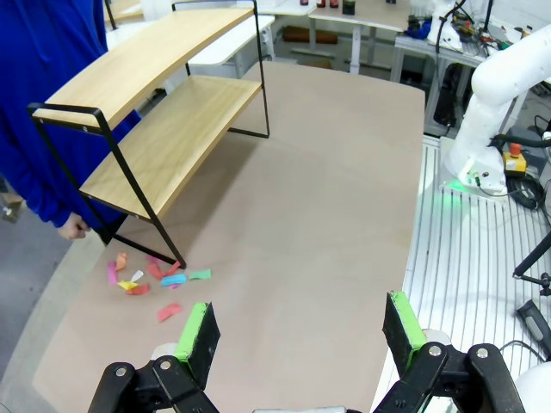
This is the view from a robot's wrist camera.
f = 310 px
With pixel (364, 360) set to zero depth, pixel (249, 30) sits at 860 millimetres.
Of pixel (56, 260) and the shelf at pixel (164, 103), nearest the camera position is the shelf at pixel (164, 103).
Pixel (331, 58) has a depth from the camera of 2809 millimetres.
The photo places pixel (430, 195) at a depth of 839 millimetres.
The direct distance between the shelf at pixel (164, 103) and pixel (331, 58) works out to 2630 millimetres.
